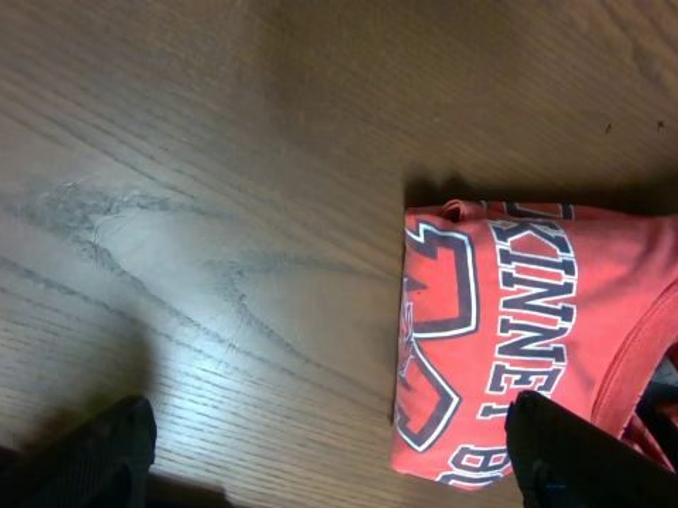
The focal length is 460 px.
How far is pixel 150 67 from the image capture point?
0.226 metres

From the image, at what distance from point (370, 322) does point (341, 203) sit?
0.082m

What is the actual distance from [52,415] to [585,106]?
1.238 feet

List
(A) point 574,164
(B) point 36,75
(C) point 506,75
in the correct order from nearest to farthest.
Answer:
(B) point 36,75
(C) point 506,75
(A) point 574,164

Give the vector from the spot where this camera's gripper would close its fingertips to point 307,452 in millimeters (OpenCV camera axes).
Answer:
(-20, 106, 228)

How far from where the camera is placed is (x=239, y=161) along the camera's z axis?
25.0 cm

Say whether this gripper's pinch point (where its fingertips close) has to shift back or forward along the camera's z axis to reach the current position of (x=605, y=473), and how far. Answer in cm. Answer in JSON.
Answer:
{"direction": "back", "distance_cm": 3.1}

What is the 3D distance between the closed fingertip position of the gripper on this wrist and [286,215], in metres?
0.181

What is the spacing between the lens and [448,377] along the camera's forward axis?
25.7cm

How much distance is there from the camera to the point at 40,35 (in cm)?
21.3

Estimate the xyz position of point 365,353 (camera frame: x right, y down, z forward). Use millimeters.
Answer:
(17, 66, 306)

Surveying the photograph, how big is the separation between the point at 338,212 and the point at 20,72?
0.569 feet

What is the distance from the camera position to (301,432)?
0.316 metres

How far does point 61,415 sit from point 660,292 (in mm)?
359

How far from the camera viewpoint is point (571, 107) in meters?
0.280

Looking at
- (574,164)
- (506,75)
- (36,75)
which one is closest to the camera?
(36,75)

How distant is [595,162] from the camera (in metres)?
0.296

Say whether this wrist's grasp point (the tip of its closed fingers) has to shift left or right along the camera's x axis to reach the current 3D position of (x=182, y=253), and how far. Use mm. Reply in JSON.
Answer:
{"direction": "left", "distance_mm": 86}

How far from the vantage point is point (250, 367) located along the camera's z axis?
0.957 ft

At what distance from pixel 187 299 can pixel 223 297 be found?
21 mm

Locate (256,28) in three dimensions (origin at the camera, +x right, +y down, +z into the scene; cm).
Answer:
(-4.2, -11.4, 23.1)

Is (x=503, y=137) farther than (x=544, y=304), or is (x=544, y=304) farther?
(x=503, y=137)

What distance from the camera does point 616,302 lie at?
25.2 centimetres

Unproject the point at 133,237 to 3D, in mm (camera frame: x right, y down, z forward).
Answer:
(-114, -9, 251)

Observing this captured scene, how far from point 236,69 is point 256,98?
0.017 m

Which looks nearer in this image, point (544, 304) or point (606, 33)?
point (544, 304)
